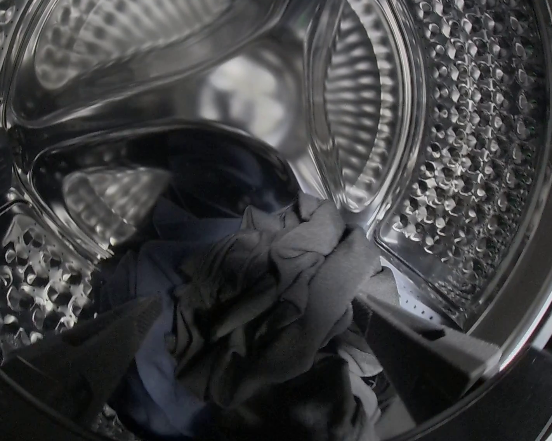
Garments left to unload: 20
(1) Between pixel (188,114) and the clothes near (295,261), what's closest to the camera?
Solution: The clothes near (295,261)
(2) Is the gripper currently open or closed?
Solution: It is open.
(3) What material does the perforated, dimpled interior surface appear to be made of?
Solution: It appears to be made of shiny metal, likely stainless steel.
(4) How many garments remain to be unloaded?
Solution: There are 20 garments left to unload.
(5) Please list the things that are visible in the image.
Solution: Washing machine drum, clothes, gripper fingers.
(6) i need the depth for pixel (360,191)
Measure in millimetres. Roughly is fine. Write numbers in words.
Solution: Two hundred seventy-two millimetres
